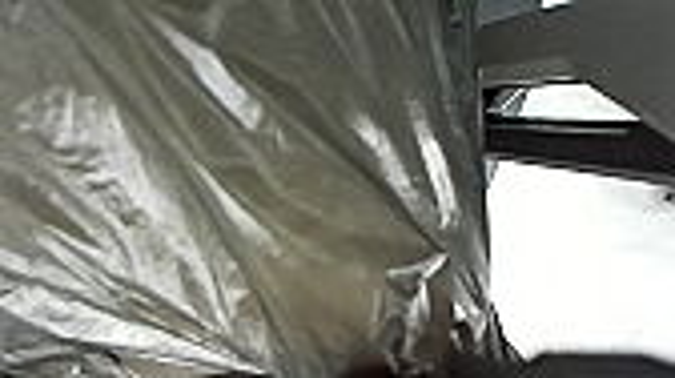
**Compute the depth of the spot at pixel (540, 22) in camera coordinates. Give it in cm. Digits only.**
16.2

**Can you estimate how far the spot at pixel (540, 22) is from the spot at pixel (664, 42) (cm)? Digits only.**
4.9

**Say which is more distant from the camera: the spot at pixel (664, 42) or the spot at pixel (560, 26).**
spot at pixel (560, 26)

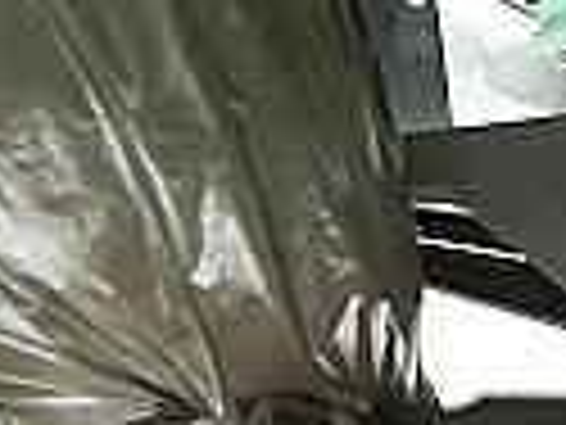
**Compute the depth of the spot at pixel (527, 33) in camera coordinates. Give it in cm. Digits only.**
111.3

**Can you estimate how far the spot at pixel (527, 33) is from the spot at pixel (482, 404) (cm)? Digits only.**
124.5

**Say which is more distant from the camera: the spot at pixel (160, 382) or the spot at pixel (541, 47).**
spot at pixel (541, 47)

